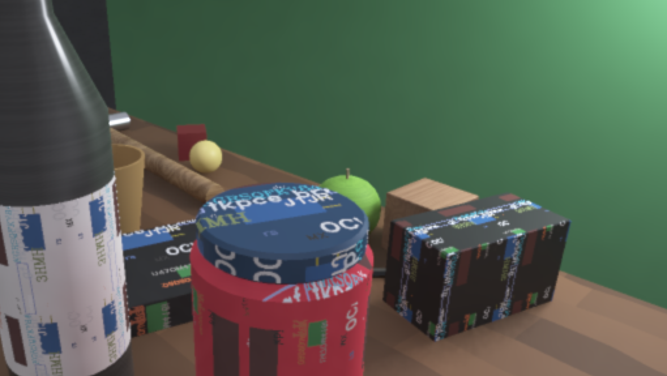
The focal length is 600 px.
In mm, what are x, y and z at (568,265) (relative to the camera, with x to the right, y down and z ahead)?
(311, 106, 881)

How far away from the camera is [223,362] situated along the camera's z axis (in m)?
0.268

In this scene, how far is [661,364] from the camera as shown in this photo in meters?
0.451

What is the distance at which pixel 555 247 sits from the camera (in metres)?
0.489

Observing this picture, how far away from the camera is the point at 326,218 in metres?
0.279

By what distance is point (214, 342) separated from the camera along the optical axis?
0.268m

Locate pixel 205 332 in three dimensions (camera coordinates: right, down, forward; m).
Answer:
(-0.059, 0.067, 0.272)

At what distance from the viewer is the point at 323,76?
41.66 inches

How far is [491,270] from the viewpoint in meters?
0.457

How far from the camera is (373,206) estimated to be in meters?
0.562

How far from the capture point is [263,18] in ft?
3.641
